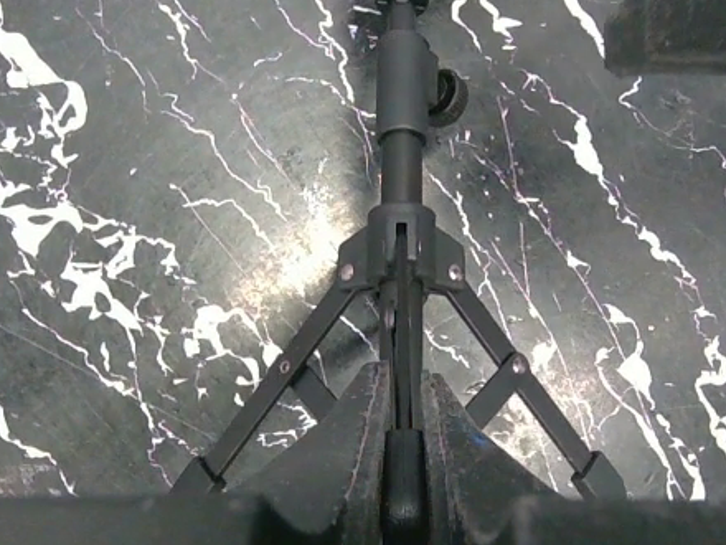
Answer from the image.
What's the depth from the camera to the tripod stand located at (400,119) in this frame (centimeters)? about 22.0cm
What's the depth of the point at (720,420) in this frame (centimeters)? about 30.4cm
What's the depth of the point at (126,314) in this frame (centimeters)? about 28.5cm
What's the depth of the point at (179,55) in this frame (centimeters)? about 29.3cm
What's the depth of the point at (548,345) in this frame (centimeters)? about 29.9cm
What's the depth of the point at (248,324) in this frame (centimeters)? about 28.9cm
